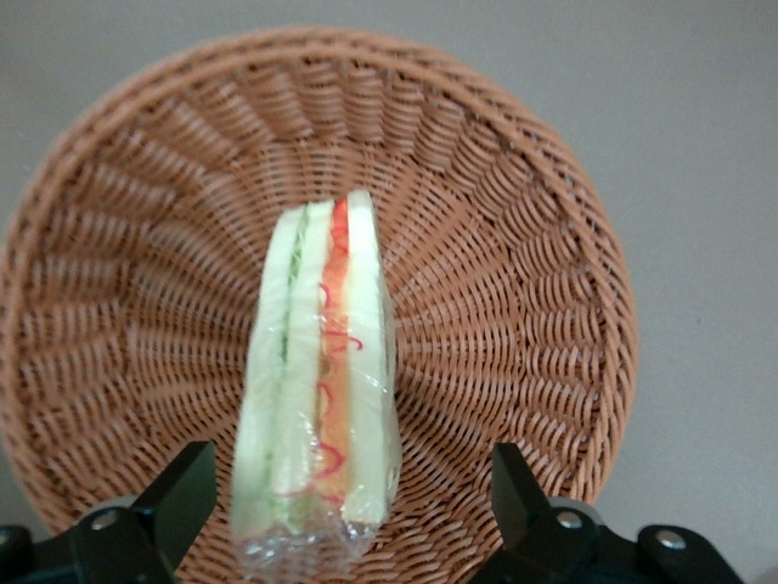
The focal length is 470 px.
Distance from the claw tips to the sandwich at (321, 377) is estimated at 1.1 in.
